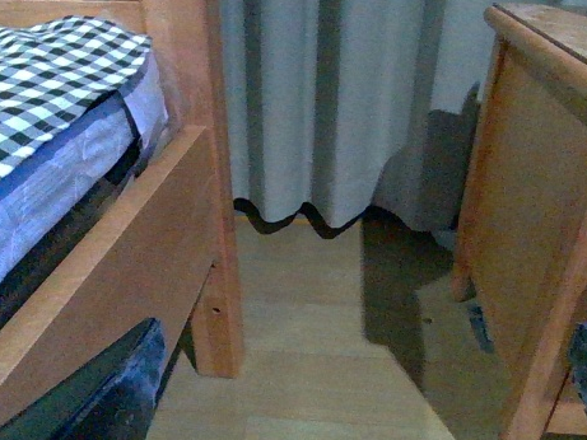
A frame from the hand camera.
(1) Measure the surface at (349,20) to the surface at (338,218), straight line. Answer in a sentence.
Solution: The distance is about 0.377 meters.
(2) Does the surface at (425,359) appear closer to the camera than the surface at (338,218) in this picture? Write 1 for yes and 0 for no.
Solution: 1
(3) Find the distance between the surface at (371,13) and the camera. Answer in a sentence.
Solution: Its depth is about 0.823 meters.
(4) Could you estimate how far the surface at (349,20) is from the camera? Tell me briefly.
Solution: About 0.819 meters.
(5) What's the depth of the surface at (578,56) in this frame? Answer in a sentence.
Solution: Its depth is about 0.421 meters.
